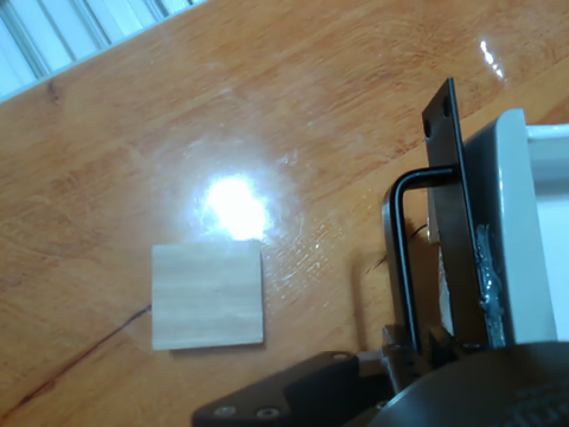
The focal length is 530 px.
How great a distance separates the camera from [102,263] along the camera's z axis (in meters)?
0.362

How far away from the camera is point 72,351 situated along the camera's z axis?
0.352m

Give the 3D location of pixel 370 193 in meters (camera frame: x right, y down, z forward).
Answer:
(0.061, -0.014, 0.378)

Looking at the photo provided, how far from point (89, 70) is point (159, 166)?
0.082 meters

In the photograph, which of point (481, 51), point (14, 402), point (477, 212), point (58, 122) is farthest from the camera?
point (481, 51)

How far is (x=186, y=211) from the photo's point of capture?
36.9cm

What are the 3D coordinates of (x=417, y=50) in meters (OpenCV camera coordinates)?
(0.099, -0.122, 0.395)

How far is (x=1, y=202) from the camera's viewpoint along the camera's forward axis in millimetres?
364

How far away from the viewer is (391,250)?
214mm

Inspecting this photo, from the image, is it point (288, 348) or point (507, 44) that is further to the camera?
point (507, 44)

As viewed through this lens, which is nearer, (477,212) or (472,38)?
(477,212)

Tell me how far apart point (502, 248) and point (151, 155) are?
0.256 m

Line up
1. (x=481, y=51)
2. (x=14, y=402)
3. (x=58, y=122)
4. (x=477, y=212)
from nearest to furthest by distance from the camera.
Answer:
(x=477, y=212), (x=14, y=402), (x=58, y=122), (x=481, y=51)

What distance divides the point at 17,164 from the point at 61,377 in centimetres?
14.1

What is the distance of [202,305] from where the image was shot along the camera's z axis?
30.4 cm

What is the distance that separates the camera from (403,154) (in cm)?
38.4

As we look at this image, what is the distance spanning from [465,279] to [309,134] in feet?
0.651

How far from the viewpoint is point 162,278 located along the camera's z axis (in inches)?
12.01

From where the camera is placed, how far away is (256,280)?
30.7cm

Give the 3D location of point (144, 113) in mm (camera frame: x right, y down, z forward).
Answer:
(-96, -69, 378)

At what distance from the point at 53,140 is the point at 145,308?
12.8 cm

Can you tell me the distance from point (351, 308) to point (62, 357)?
188mm

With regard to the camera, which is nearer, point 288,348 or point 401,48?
point 288,348
